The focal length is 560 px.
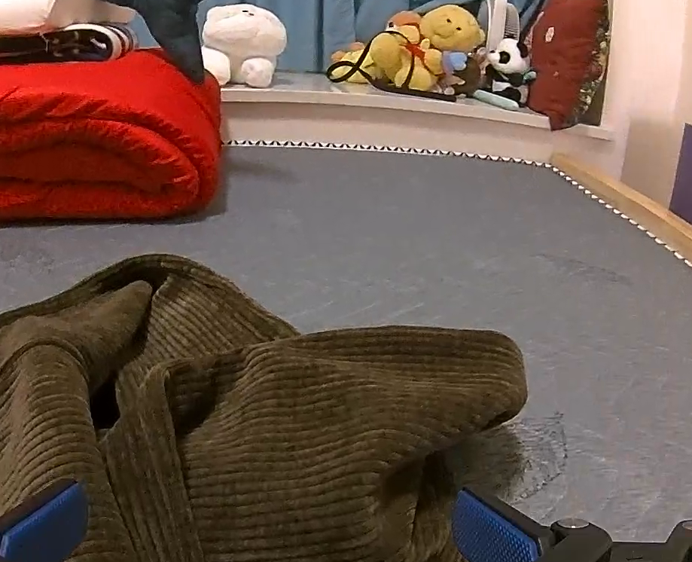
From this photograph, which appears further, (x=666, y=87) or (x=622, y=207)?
(x=666, y=87)

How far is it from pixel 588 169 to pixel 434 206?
652mm

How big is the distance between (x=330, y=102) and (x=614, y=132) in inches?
34.03

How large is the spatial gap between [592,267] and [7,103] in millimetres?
983

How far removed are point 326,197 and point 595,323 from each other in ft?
1.847

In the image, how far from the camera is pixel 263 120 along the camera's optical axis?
1.438 metres

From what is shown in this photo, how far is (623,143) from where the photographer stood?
1.585 meters

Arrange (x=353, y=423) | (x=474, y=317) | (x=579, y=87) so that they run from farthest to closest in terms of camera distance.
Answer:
(x=579, y=87) → (x=474, y=317) → (x=353, y=423)

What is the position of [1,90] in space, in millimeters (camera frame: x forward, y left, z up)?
(773, 549, 336)

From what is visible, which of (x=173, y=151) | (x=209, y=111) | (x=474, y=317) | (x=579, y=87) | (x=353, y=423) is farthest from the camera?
(x=579, y=87)

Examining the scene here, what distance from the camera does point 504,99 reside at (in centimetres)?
157.1

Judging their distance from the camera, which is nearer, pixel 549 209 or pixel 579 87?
pixel 549 209

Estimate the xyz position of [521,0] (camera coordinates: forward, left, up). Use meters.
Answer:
(1.996, -0.720, 1.131)

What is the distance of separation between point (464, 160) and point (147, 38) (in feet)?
2.896

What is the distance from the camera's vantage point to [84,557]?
0.240 metres

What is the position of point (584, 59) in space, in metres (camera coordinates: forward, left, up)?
(1.433, -0.688, 0.646)

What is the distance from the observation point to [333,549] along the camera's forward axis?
0.298 metres

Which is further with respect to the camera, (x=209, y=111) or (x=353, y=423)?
(x=209, y=111)

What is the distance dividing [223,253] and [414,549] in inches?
21.99

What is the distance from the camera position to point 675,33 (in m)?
1.432

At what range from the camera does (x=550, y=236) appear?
1008 mm

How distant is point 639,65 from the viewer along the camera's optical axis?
58.27 inches

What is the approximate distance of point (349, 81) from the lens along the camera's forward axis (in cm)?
173.1
